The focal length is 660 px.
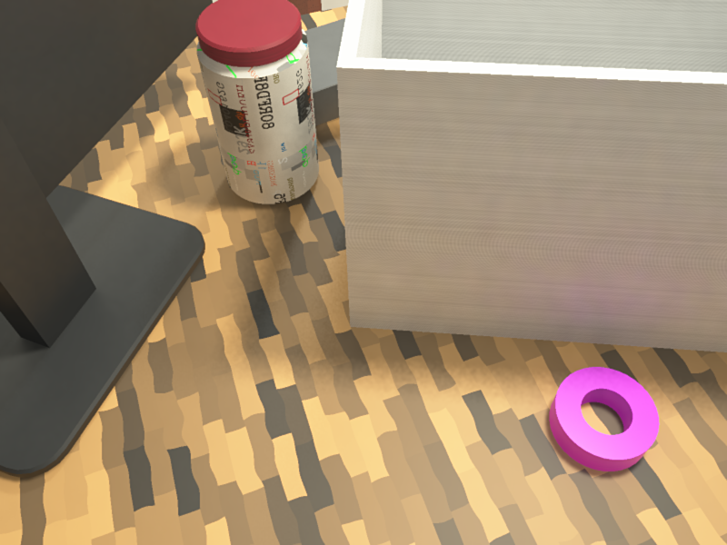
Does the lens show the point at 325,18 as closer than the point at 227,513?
No

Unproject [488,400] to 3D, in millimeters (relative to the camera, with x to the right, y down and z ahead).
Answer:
(84, 85, 444)

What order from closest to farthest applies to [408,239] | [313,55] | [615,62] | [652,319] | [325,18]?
1. [408,239]
2. [652,319]
3. [615,62]
4. [313,55]
5. [325,18]

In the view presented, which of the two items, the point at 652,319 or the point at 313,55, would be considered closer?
the point at 652,319

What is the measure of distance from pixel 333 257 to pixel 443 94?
0.748ft

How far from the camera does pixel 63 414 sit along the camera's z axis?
1.412 feet

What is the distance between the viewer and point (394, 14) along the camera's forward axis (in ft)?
1.613

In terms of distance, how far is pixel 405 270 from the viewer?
42.2 cm

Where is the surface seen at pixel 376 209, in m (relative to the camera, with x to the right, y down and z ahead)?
(0.008, -0.036, 0.380)

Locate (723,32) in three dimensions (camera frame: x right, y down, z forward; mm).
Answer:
(261, -174, 480)

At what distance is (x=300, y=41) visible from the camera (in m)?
0.464

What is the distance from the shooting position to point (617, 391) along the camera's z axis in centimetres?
42.5

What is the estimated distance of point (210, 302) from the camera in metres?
0.496

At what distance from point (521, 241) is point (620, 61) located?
210 mm

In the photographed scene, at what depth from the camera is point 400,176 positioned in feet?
1.175

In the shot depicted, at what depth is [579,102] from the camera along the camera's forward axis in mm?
310

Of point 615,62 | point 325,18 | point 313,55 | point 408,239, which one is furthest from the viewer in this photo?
point 325,18

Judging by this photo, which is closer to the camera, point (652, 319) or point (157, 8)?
point (652, 319)

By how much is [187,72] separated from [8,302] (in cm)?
33.6

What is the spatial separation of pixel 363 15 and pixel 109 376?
286 millimetres

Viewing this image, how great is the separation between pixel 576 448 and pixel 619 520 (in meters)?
0.047

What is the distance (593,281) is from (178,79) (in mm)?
458

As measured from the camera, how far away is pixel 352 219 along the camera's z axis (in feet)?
1.275
